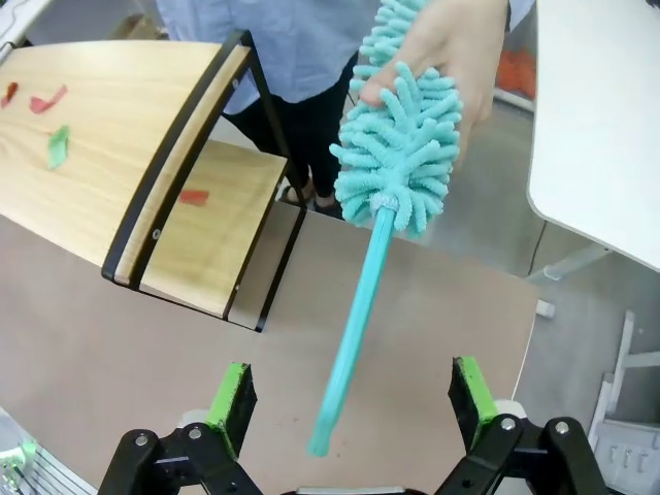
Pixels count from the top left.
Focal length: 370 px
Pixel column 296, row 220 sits 57.9 cm from the camera.
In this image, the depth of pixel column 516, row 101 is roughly 162.3 cm.
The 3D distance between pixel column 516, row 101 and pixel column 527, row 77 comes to 19.5 cm.
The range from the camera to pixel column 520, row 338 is 51.0 cm.
